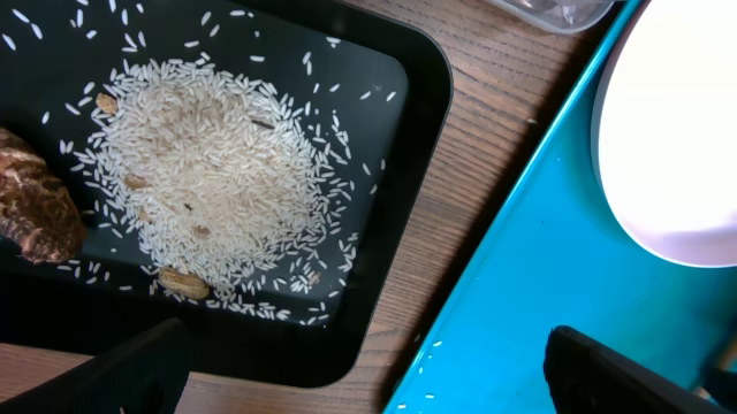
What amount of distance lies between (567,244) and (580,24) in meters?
0.124

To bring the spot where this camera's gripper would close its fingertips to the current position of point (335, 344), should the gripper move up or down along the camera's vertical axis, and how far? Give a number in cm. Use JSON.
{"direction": "down", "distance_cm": 4.7}

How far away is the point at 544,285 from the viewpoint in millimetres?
240

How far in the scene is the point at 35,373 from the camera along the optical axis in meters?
0.229

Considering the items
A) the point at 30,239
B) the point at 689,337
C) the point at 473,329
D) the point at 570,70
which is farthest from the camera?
the point at 689,337

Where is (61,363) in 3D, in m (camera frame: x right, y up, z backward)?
(-0.191, -0.097, -0.229)

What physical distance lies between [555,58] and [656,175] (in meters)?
0.095

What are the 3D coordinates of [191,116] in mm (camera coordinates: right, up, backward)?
(-86, 44, -179)

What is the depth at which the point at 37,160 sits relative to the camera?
17.2cm

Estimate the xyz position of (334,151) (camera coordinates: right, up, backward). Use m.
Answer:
(-0.018, 0.030, -0.194)

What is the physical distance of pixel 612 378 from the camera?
70mm

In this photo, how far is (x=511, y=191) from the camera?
0.660 feet

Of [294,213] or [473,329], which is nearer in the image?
[294,213]

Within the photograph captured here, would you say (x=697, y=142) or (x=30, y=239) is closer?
(x=30, y=239)

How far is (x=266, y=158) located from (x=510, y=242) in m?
0.149

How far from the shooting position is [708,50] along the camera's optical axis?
0.192m

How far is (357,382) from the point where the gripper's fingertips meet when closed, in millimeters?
183

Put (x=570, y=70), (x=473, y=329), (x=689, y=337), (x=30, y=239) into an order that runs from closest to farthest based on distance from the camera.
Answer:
(x=30, y=239), (x=570, y=70), (x=473, y=329), (x=689, y=337)

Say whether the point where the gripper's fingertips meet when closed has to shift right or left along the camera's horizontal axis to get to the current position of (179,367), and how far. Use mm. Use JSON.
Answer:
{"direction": "left", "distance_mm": 45}

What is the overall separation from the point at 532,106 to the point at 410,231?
96 mm

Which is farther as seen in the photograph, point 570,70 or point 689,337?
point 689,337

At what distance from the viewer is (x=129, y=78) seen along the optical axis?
0.565 feet

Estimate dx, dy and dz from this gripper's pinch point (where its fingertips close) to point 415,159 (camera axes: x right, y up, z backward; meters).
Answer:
(0.023, 0.057, -0.084)

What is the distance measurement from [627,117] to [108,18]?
259 millimetres

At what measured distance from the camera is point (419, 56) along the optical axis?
0.164 meters

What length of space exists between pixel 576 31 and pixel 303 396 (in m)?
0.271

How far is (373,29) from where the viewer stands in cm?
16.6
